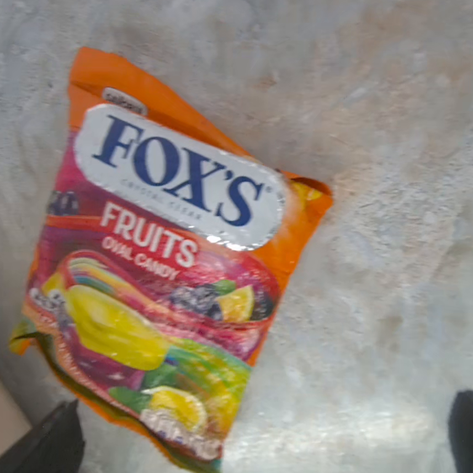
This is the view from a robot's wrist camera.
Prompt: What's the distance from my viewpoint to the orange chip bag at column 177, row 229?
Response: 6.3 in

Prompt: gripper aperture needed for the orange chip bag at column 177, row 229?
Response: 4.4 in

